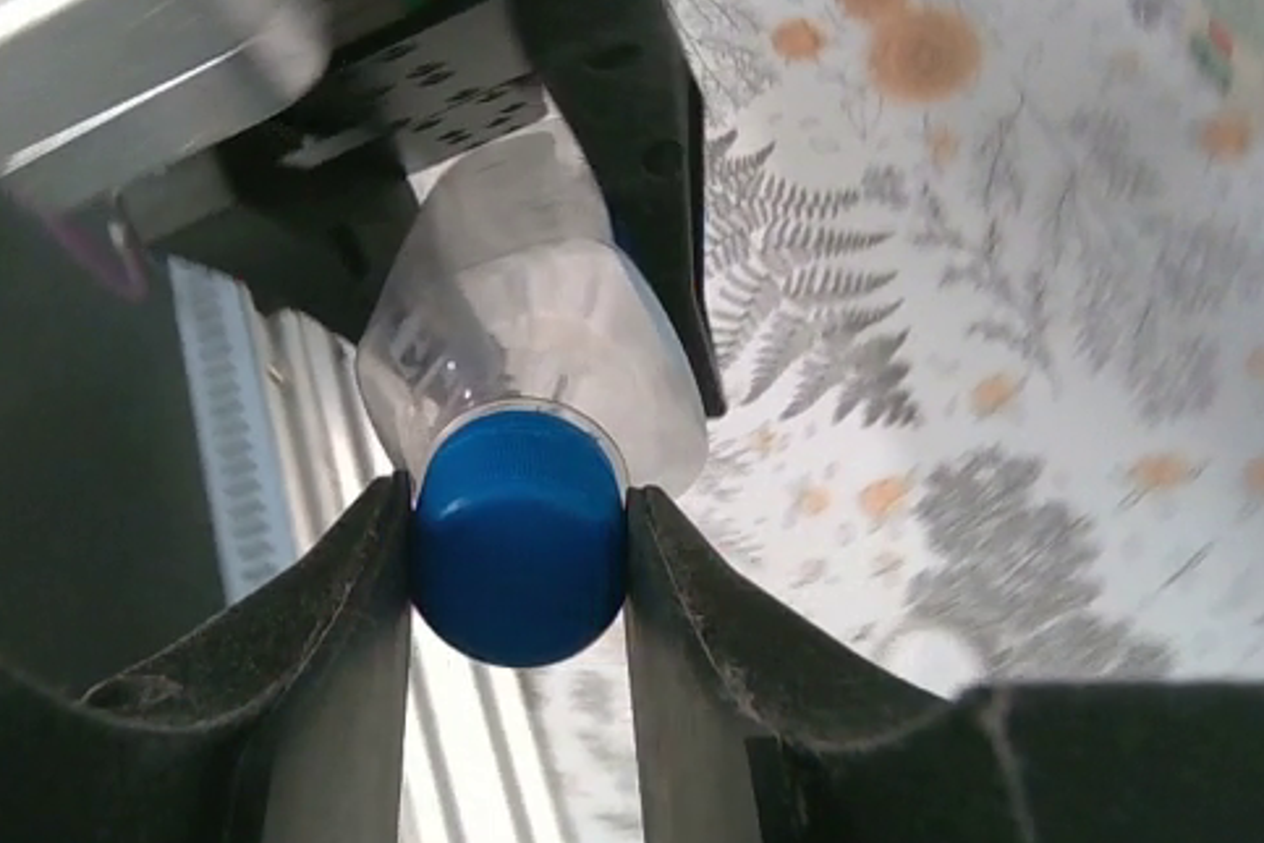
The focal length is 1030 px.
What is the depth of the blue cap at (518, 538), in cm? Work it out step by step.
Real span ≈ 3.6 cm
Edges: (518, 404), (518, 668)
Apparent span = 668 - 404 = 264 px
Depth = focal length * real span / apparent span = 1030 * 3.6 / 264 = 14.0 cm
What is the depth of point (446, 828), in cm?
43.3
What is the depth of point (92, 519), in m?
0.54
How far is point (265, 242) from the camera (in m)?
0.18
